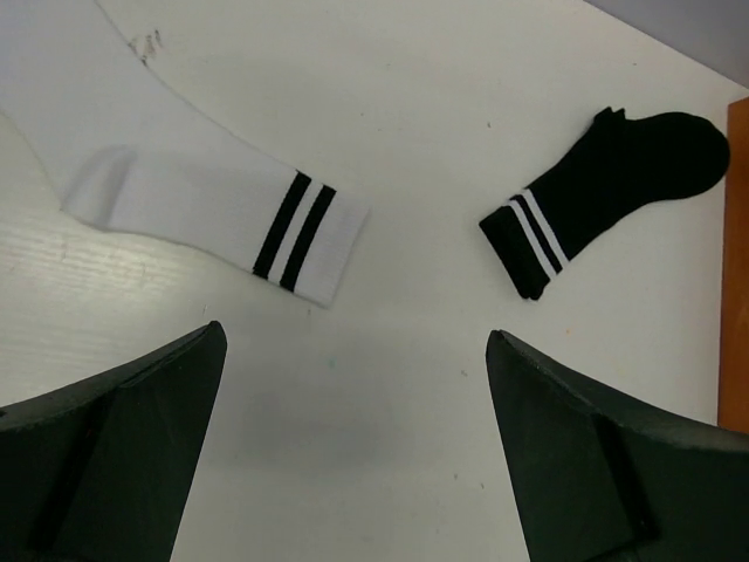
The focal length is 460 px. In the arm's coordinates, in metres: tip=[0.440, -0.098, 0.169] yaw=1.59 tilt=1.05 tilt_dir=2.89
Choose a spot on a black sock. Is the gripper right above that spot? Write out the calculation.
Black sock: at (627, 164)
Spot straight below the gripper: (265, 335)
Offset right in the image ~ 0.314 m
Offset up in the image ~ 0.155 m
Image right, in the arm's axes = (cos(yaw), sin(yaw)) = (cos(1.59), sin(1.59)) = (-0.019, 1.000)
Image up, in the arm's axes = (-sin(yaw), cos(yaw)) = (-1.000, -0.019)
Move = offset right * image right + offset up * image up = 0.314 * (-0.019, 1.000) + 0.155 * (-1.000, -0.019) = (-0.161, 0.311) m
New position = tip + move = (0.440, -0.098) + (-0.161, 0.311) = (0.279, 0.213) m
Length of the move = sqrt((-0.161)**2 + 0.311**2) = 0.350 m
Lined up (within 0.02 m)? 0.350 >= 0.02, so no
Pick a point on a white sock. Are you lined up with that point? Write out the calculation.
White sock: at (136, 163)
Spot straight below the gripper: (265, 335)
Offset right in the image ~ -0.078 m
Offset up in the image ~ 0.097 m
Image right, in the arm's axes = (cos(yaw), sin(yaw)) = (cos(1.59), sin(1.59)) = (-0.019, 1.000)
Image up, in the arm's axes = (-sin(yaw), cos(yaw)) = (-1.000, -0.019)
Move = offset right * image right + offset up * image up = -0.078 * (-0.019, 1.000) + 0.097 * (-1.000, -0.019) = (-0.096, -0.080) m
New position = tip + move = (0.440, -0.098) + (-0.096, -0.080) = (0.344, -0.178) m
Length of the move = sqrt((-0.096)**2 + (-0.080)**2) = 0.125 m
Lined up (within 0.02 m)? 0.125 >= 0.02, so no
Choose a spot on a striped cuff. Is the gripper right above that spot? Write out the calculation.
Striped cuff: at (519, 231)
Spot straight below the gripper: (265, 335)
Offset right in the image ~ 0.189 m
Offset up in the image ~ 0.081 m
Image right, in the arm's axes = (cos(yaw), sin(yaw)) = (cos(1.59), sin(1.59)) = (-0.019, 1.000)
Image up, in the arm's axes = (-sin(yaw), cos(yaw)) = (-1.000, -0.019)
Move = offset right * image right + offset up * image up = 0.189 * (-0.019, 1.000) + 0.081 * (-1.000, -0.019) = (-0.085, 0.187) m
New position = tip + move = (0.440, -0.098) + (-0.085, 0.187) = (0.355, 0.089) m
Length of the move = sqrt((-0.085)**2 + 0.187**2) = 0.205 m
Lined up (within 0.02 m)? 0.205 >= 0.02, so no
